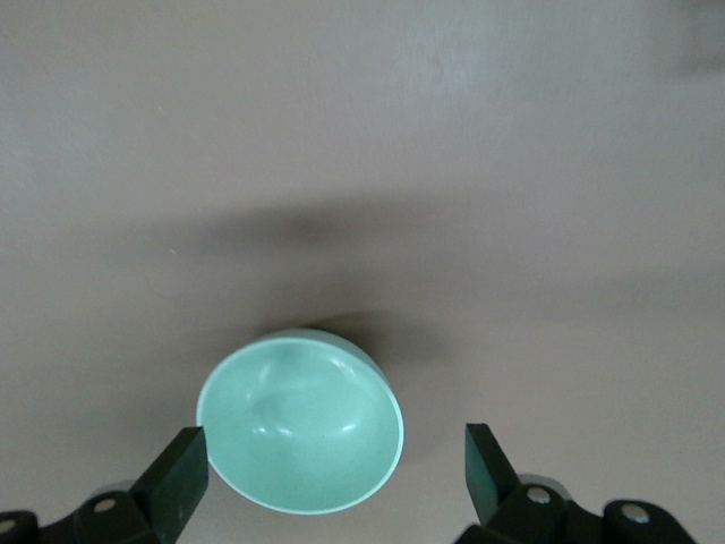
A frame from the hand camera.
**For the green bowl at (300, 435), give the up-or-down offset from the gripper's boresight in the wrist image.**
Down by 8.2 cm.

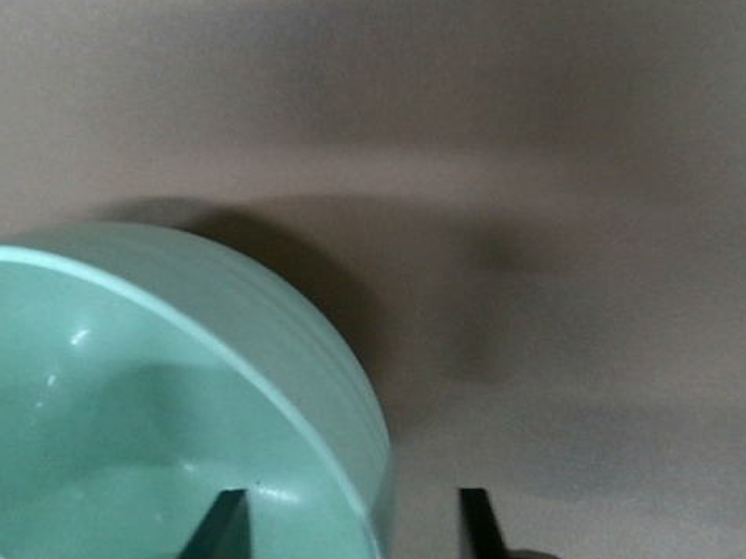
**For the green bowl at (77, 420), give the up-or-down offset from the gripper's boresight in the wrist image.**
Up by 1.7 cm.

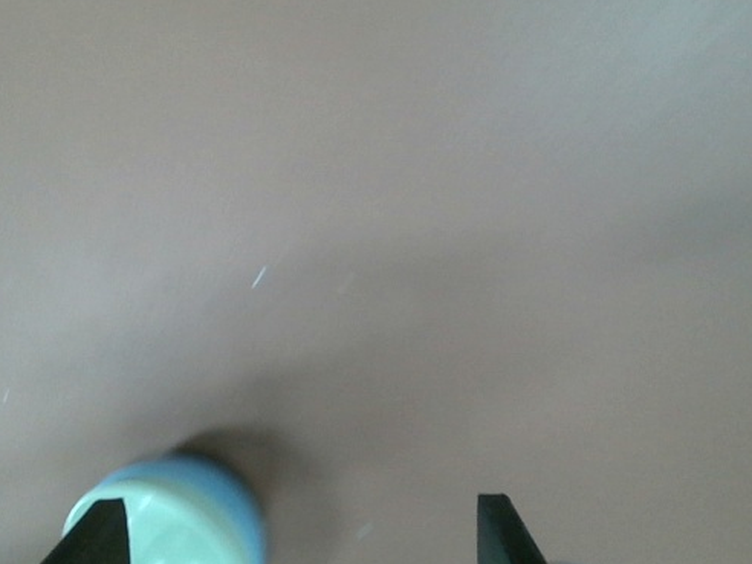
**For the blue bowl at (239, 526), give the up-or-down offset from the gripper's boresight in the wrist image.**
Down by 11.6 cm.

